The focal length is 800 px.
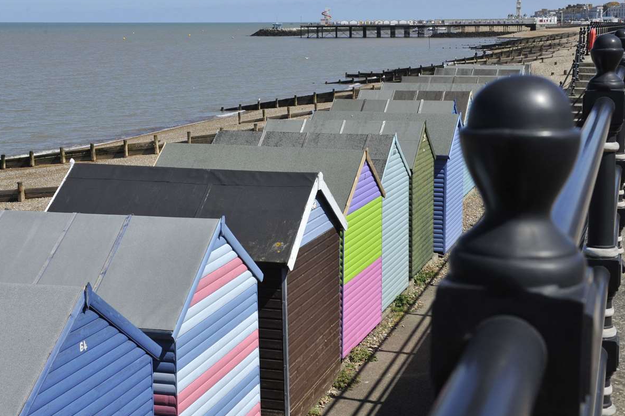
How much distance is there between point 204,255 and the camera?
834cm

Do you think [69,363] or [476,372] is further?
[69,363]

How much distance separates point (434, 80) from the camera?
33.5m

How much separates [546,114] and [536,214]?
12 centimetres

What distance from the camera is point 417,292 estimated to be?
687 inches

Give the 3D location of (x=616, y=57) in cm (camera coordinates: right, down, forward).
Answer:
(127, -63, 327)

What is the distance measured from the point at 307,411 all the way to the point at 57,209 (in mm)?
4661

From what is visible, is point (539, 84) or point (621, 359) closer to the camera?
point (539, 84)

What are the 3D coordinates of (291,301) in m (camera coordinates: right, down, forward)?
(-0.29, 1.28, 11.02)

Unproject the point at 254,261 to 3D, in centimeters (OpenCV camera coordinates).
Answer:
(-76, 70, 1056)

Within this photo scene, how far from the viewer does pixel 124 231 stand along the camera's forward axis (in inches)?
340

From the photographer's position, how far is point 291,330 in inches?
436

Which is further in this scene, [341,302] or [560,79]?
[560,79]

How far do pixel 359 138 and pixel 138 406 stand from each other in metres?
9.55

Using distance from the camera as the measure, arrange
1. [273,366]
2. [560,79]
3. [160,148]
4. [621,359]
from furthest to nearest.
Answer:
[560,79] → [160,148] → [273,366] → [621,359]

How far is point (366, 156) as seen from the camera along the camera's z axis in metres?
13.9

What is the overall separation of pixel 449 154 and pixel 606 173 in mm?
16539

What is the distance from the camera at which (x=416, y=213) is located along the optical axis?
17974 millimetres

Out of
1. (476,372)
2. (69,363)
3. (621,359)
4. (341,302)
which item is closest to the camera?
(476,372)

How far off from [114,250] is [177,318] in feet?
3.88

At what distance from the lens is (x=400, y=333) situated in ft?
49.7

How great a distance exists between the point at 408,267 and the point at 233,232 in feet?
25.1

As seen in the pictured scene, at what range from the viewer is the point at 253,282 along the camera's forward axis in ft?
32.4
